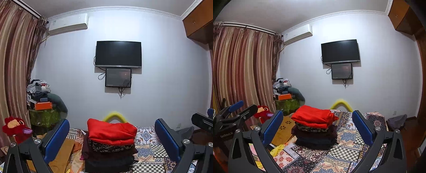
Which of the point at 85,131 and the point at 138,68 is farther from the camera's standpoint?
the point at 138,68

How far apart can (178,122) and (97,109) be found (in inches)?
61.84

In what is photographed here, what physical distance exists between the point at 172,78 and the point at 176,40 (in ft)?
2.555

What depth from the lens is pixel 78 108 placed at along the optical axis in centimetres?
169.6

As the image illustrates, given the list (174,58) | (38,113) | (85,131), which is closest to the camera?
(85,131)

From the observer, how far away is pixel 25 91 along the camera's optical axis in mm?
1315

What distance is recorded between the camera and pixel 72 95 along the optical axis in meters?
1.699

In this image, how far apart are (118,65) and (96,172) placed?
4.602 ft

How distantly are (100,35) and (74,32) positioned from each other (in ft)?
1.731

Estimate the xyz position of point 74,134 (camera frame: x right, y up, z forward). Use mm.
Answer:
(-373, -536, 1033)

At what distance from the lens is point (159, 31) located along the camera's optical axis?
1.510m

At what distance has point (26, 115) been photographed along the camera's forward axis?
1.229 metres

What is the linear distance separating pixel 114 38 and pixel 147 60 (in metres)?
0.663

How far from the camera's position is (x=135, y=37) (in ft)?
5.129

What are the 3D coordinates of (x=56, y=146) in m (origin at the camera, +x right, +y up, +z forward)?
(-0.052, -0.059, 0.081)

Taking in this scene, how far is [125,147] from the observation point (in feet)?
1.333

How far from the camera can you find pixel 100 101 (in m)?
1.655

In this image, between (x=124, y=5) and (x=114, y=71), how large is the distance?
4.556 feet

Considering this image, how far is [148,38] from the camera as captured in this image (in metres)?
1.539

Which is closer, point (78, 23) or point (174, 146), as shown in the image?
point (174, 146)

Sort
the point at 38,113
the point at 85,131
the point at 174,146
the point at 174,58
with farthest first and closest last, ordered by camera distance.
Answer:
the point at 174,58 → the point at 38,113 → the point at 85,131 → the point at 174,146

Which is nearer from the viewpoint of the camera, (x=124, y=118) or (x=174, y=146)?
(x=174, y=146)

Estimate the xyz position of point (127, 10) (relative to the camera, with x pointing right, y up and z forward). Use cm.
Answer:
(38.8, 148.9, 156.5)
